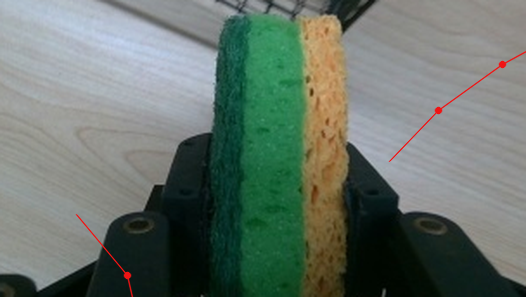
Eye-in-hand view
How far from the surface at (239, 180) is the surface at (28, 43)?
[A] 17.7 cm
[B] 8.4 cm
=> A
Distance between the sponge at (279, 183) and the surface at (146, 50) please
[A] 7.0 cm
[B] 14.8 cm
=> B
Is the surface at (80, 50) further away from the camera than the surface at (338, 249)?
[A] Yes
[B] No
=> A
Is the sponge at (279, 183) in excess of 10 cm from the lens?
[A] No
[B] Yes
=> A
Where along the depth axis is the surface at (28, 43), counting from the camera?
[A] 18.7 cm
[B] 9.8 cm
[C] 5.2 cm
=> A
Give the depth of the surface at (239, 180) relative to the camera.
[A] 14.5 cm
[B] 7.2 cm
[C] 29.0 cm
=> B
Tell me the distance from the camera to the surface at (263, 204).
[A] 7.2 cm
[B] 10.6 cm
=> A
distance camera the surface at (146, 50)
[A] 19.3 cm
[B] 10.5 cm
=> A
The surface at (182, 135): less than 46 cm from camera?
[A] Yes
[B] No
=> A
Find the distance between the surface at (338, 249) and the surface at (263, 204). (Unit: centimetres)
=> 1.8 cm
